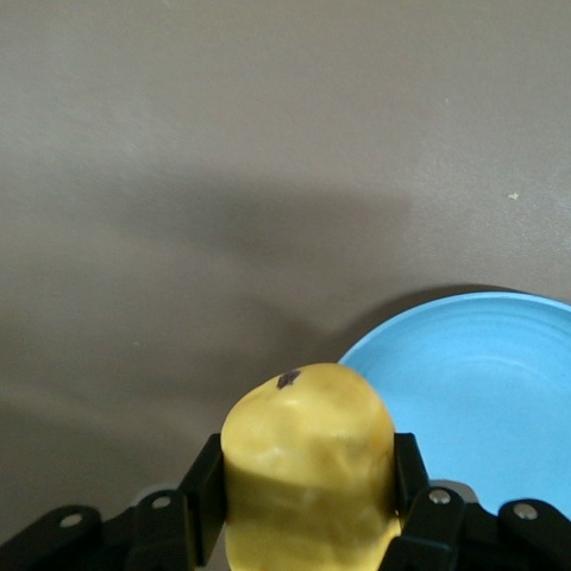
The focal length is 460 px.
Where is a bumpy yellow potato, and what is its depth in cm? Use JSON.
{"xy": [307, 440], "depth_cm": 12.7}
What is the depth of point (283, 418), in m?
0.131
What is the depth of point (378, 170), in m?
0.240
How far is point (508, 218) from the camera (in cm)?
23.5
